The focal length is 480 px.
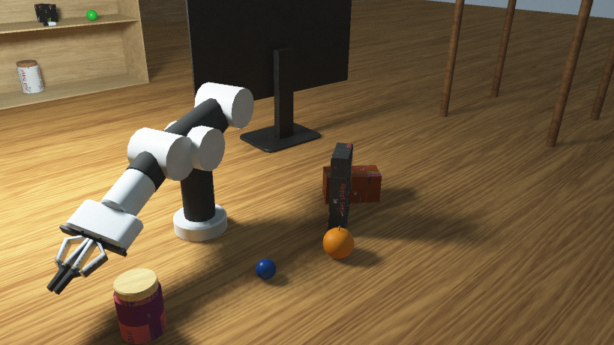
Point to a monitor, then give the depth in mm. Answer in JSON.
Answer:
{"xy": [270, 48], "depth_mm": 1371}

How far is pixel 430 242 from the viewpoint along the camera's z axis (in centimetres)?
99.1

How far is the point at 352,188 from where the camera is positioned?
3.678 ft

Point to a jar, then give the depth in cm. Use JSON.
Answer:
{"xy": [139, 306], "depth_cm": 68.9}

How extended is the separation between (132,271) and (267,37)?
836 millimetres

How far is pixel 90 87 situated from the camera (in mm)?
1997

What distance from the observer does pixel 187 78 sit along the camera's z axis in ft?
7.138

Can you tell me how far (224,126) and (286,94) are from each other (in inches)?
19.56

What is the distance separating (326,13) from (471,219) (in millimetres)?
773

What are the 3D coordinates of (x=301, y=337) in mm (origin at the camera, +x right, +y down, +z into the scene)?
(-8, 259, 743)

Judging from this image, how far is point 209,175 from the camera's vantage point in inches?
37.75

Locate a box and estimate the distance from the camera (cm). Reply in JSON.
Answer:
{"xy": [339, 185], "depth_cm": 95.8}

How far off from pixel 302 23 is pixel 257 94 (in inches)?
9.87

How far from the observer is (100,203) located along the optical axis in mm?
798

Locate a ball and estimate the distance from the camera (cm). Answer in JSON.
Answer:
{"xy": [265, 268], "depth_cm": 85.1}

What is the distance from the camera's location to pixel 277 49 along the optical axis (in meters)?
1.379

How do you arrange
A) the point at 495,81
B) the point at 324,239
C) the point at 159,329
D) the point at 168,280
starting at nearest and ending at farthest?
1. the point at 159,329
2. the point at 168,280
3. the point at 324,239
4. the point at 495,81

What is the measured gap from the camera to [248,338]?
739 millimetres

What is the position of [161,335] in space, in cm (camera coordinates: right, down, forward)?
(-22.8, 25.6, 74.2)

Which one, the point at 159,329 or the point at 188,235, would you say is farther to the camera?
the point at 188,235
